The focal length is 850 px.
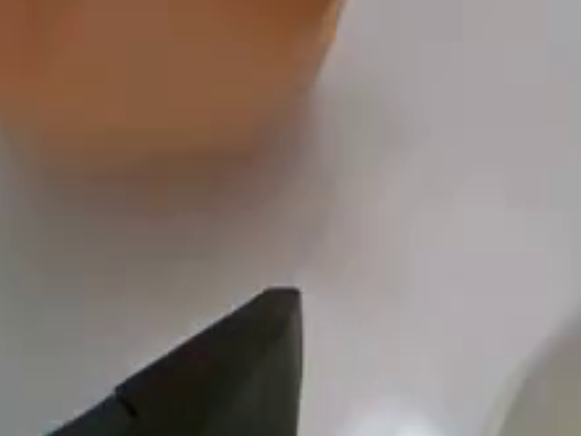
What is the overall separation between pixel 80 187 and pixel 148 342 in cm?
8.4

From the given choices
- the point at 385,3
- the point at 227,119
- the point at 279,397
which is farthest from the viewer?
the point at 385,3

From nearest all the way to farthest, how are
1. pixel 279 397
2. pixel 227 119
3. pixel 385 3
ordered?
pixel 279 397 → pixel 227 119 → pixel 385 3

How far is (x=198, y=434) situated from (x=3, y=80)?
299mm

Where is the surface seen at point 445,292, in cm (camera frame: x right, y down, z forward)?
(6.3, 3.0, 34.5)

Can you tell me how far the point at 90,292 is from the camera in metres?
0.352

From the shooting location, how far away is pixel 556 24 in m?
0.440

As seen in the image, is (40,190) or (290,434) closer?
(290,434)

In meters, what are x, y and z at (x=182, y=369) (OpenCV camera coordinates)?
(-0.010, 0.014, 0.084)

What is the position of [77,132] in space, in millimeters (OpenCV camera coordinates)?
(-71, -29, 297)

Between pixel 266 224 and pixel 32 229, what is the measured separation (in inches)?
3.81

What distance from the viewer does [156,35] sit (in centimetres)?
38.8

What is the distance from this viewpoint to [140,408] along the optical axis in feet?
0.247

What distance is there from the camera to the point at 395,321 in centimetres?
33.8

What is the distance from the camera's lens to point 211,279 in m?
0.353

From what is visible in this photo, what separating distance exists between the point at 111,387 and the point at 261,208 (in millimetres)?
97

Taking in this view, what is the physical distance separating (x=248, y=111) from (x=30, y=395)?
131 mm

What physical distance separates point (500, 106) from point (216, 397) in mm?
355

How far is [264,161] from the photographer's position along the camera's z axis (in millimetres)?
390

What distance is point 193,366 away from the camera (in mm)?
84

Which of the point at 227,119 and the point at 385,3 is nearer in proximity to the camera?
the point at 227,119

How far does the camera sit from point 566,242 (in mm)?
357
